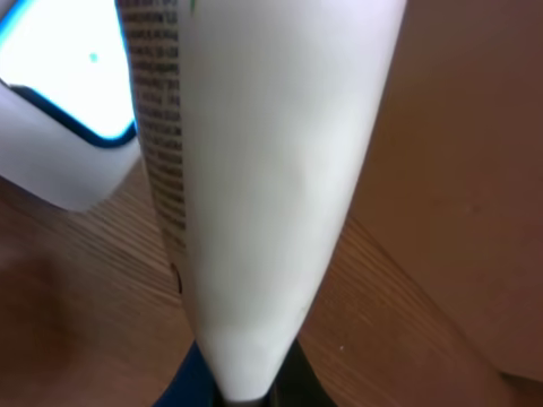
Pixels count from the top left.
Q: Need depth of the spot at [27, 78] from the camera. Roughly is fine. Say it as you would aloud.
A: Fifteen centimetres.
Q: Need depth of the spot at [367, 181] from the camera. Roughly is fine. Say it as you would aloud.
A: Thirty-seven centimetres.
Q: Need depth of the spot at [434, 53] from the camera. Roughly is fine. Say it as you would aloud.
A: Twenty-four centimetres.
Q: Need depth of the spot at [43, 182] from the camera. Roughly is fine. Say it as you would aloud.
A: Nineteen centimetres.
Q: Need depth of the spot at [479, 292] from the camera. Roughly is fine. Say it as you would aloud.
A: Forty-five centimetres.
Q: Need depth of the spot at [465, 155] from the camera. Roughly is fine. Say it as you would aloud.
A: Thirty centimetres.
